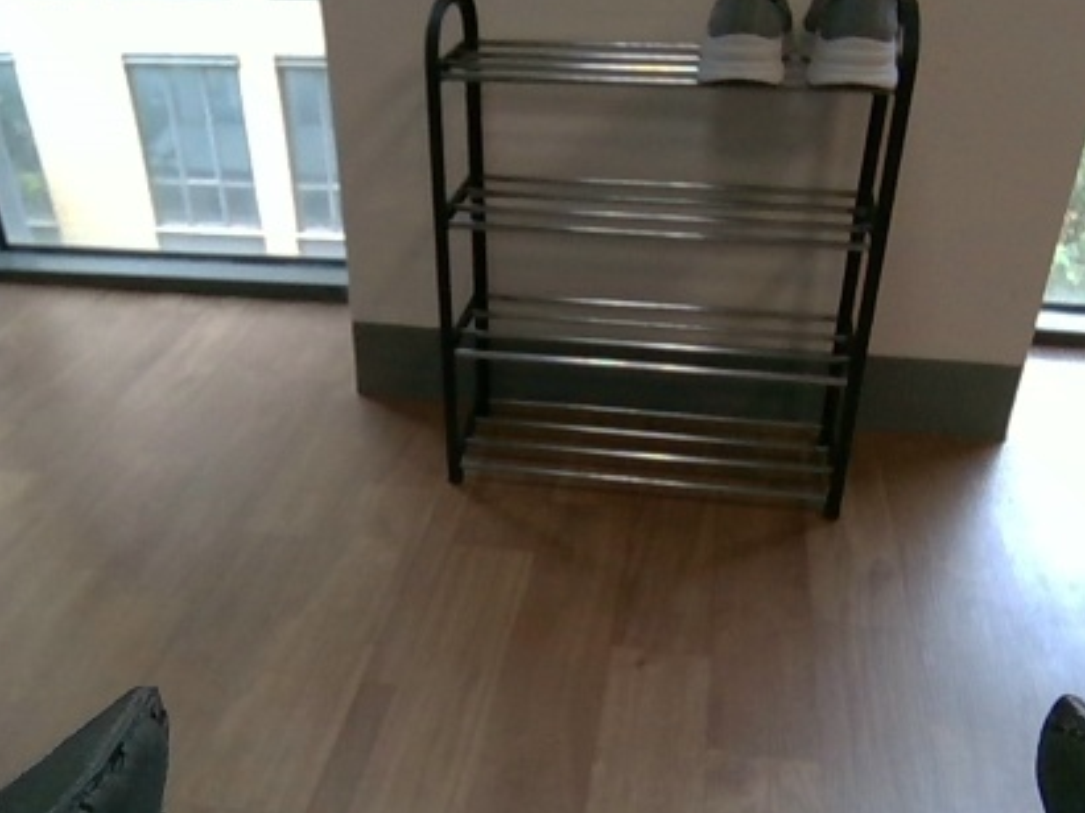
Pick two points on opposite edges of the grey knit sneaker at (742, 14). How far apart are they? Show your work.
Real span: about 7.9 cm
Edge pixels: (710, 13), (789, 17)
Apparent span = sqrt((789 - 710)^2 + (17 - 13)^2) = 79 px
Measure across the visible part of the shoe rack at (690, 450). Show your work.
Real span: about 49.1 cm
Edge pixels: (666, 490), (671, 46)
Apparent span = sqrt((671 - 666)^2 + (490 - 46)^2) = 444 px
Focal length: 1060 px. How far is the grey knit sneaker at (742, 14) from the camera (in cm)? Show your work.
Distance from the camera = focal length * real span / apparent span = 1060 * 7.9 / 79 = 106.0 cm
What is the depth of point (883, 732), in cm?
88.9
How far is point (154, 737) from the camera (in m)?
0.094
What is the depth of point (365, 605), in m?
1.036
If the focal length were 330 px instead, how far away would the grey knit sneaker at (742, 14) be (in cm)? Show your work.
Distance from the camera = focal length * real span / apparent span = 330 * 7.9 / 79 = 33.0 cm
